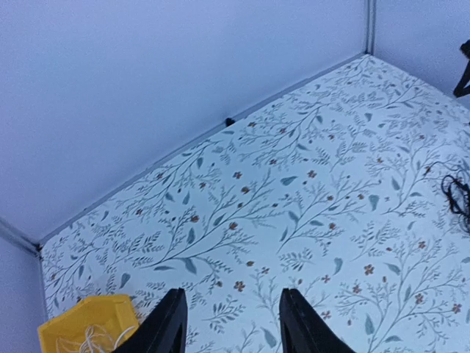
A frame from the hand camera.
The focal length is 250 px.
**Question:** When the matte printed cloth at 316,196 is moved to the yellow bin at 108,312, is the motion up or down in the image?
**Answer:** down

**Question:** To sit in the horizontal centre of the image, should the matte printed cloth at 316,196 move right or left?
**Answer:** left

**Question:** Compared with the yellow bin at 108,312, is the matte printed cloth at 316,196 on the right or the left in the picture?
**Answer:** right

